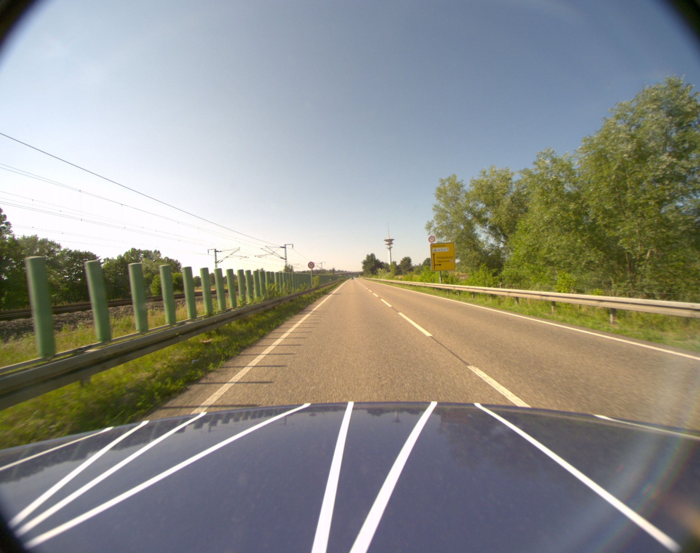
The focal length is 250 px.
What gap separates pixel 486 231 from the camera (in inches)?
903

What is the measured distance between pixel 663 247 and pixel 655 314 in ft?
34.0

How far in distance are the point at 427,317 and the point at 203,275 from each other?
24.4ft

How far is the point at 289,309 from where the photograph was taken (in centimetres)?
1198

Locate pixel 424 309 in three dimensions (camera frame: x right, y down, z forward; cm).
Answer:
(343, 141, 1158)

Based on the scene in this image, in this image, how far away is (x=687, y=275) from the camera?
10.0m

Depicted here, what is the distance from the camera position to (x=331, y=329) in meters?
7.80

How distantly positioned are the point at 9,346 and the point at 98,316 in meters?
11.3

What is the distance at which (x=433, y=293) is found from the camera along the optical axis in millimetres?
21401

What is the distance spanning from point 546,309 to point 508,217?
13.0 m

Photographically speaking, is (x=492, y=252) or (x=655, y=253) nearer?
(x=655, y=253)

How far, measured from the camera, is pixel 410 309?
38.1 ft

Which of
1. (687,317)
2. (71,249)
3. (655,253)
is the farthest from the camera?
(71,249)

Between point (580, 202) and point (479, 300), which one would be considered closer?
point (479, 300)

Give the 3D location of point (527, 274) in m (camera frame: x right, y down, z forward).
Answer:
(11.90, -0.32, 16.59)

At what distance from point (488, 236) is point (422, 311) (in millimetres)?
20126

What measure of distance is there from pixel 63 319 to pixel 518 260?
1042 inches

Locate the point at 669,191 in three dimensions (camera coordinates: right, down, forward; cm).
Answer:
(1233, -339, 952)

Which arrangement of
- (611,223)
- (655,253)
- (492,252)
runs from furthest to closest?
(492,252) > (655,253) > (611,223)

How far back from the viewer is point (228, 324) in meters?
6.63

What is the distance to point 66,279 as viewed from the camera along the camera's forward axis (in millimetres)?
73511

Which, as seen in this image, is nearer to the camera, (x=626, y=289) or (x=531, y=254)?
(x=626, y=289)

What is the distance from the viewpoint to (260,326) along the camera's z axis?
8100 mm
